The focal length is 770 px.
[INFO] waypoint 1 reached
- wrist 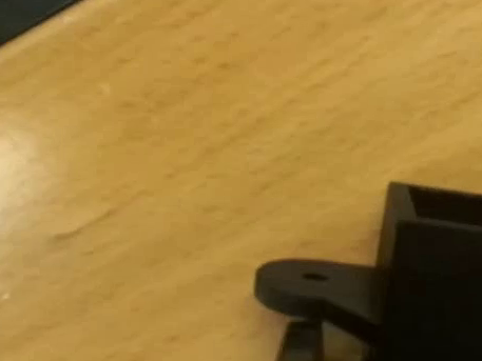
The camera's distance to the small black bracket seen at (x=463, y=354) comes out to 14 centimeters.
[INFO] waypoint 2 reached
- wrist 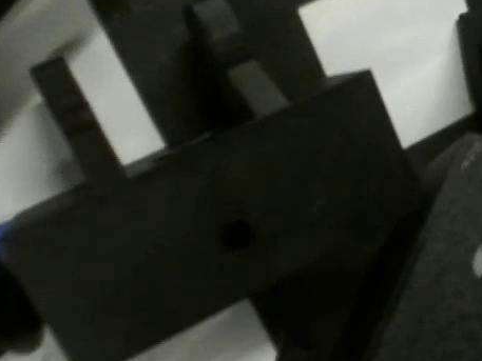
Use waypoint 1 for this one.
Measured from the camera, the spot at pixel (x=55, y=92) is 17 centimeters away.
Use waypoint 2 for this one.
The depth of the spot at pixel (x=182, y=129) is 18 centimeters.
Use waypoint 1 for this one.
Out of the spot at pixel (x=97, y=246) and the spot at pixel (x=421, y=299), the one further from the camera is the spot at pixel (x=97, y=246).
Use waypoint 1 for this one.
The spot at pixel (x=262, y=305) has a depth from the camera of 18 centimeters.
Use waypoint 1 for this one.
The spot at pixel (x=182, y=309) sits 18 centimeters from the camera.
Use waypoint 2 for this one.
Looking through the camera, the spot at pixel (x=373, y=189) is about 16 centimeters away.
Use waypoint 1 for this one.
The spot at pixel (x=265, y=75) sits 17 centimeters from the camera.
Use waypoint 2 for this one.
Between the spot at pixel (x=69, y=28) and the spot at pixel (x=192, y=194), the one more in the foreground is the spot at pixel (x=192, y=194).
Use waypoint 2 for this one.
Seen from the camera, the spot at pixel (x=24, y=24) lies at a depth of 18 centimeters.
